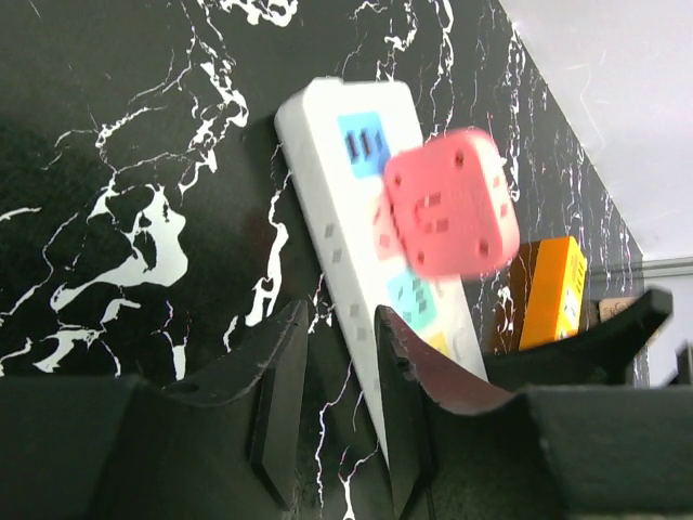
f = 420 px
[request] What is the distance between the camera and the spot at 676,334? Give it in inches. Just the number.
[reply] 31.0
[request] How far away from the viewer does the socket located at 336,238 sit? Give it in inches. Just the number.
[reply] 7.9
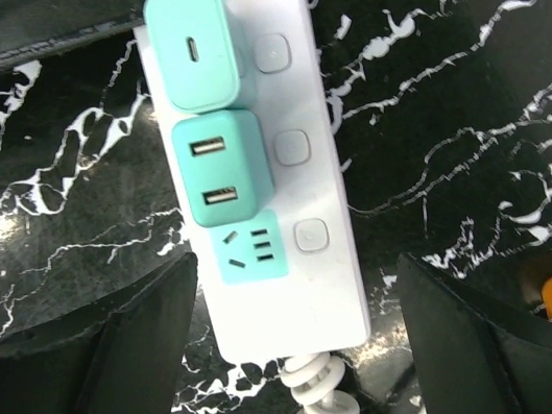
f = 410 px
[request] What is the distance between the camera and the power strip located at 321,172? Give it in inches. Just the number.
[reply] 7.3
[request] How far away from the viewer does the teal plug located at 221,168 sit? Give it in inches. Just the number.
[reply] 5.7
